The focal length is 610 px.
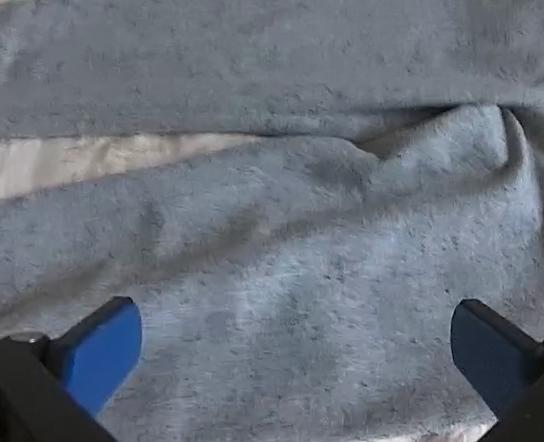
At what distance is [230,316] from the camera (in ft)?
0.995

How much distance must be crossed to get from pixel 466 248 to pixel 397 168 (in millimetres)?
62

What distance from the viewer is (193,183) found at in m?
0.347

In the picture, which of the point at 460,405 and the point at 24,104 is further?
the point at 24,104

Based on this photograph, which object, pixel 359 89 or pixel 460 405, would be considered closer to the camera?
pixel 460 405

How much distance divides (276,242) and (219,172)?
5.8 cm

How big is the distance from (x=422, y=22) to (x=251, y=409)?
0.275 meters

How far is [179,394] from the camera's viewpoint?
0.939ft

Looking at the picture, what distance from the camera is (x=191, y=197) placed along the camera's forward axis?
1.125ft

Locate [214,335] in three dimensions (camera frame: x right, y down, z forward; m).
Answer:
(-0.029, 0.057, 0.298)

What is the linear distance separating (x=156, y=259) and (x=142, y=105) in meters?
0.115

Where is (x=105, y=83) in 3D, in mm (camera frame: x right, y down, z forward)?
(-114, -92, 399)

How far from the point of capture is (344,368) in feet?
0.931

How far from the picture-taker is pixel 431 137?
342mm

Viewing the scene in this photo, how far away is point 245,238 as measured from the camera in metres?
0.325

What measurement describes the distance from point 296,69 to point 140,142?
0.109 metres

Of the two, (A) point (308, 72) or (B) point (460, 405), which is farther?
(A) point (308, 72)

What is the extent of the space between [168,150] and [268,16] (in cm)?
12.5

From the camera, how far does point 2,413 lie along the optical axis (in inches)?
3.11

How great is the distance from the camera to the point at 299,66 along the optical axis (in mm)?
384

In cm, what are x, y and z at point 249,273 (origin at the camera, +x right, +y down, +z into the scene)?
(-1.2, 2.7, 31.3)
